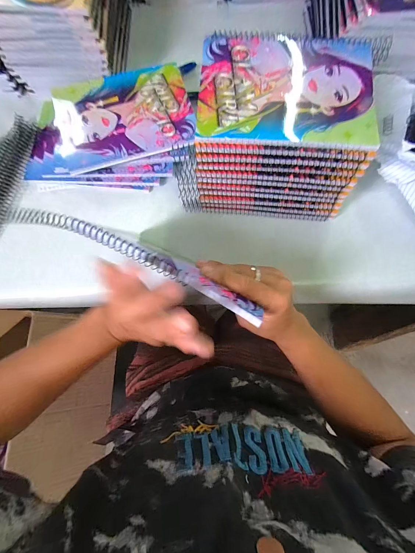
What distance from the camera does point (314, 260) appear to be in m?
0.361

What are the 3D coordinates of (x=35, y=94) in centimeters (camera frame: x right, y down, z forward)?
(-29.1, -30.8, 42.3)

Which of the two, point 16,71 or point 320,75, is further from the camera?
point 16,71

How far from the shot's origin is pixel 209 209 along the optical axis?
14.69 inches

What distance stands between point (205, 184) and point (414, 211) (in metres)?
0.307

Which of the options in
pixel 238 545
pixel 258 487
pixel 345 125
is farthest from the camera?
pixel 345 125

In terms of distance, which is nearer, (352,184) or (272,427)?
(272,427)

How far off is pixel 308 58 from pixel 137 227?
0.301 m

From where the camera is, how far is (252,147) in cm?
27.3

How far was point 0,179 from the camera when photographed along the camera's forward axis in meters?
0.388

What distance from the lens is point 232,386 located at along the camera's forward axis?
38.8 cm

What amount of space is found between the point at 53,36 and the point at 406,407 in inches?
60.24

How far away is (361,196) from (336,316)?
82.3cm

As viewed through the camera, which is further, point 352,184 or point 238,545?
point 352,184

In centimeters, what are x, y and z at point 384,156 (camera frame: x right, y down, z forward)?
(24.9, -16.9, 35.2)

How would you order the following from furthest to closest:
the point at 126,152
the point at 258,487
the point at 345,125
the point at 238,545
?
1. the point at 126,152
2. the point at 345,125
3. the point at 258,487
4. the point at 238,545

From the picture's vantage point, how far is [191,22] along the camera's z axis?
49.1cm

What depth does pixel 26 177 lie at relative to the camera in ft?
1.282

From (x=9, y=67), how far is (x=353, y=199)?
566 mm

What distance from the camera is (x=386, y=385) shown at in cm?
108.8

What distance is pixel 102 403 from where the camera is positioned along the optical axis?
52.9 cm

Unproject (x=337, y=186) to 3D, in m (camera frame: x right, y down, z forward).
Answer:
(0.162, -0.112, 0.310)

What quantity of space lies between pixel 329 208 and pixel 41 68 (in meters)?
0.489
